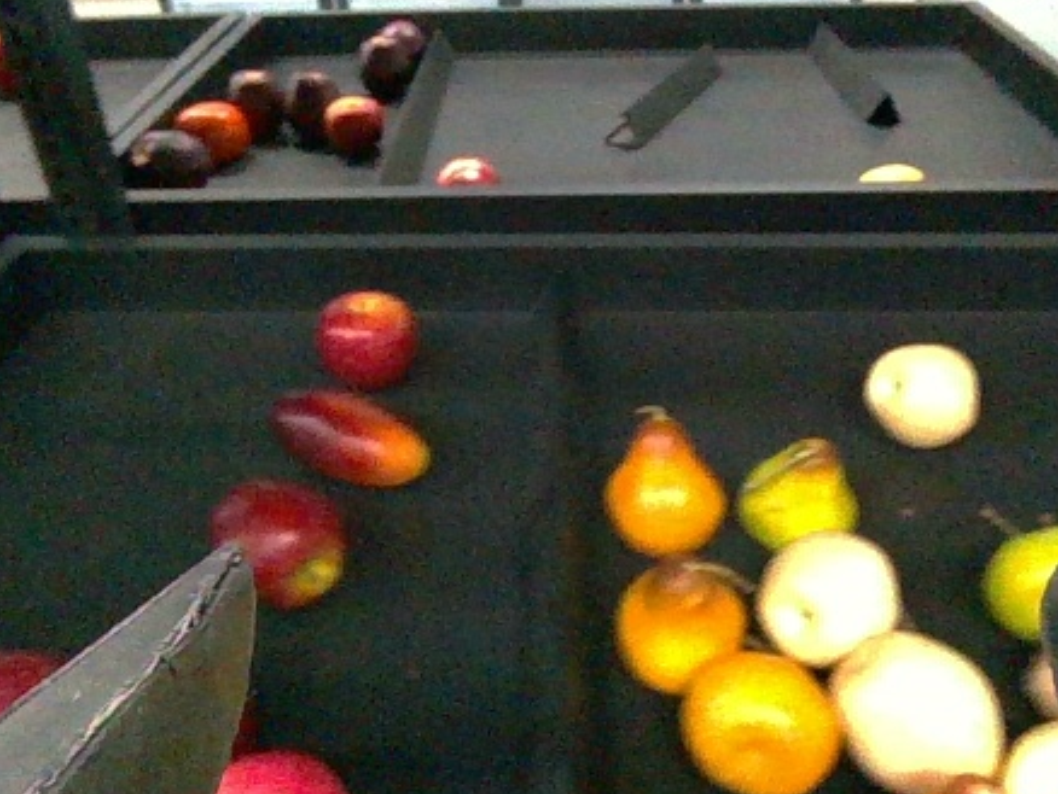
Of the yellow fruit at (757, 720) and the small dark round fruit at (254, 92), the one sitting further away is the small dark round fruit.
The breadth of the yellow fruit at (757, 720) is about 80 mm.
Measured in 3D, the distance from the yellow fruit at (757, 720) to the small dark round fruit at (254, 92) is 1117 mm.
